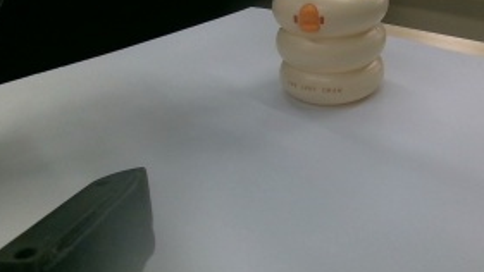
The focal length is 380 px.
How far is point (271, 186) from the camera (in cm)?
26.3
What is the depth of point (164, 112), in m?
0.367
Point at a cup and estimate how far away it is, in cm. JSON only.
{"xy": [331, 35], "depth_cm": 30.5}
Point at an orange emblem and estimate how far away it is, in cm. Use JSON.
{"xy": [309, 19], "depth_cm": 29.7}
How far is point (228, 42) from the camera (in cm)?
52.6
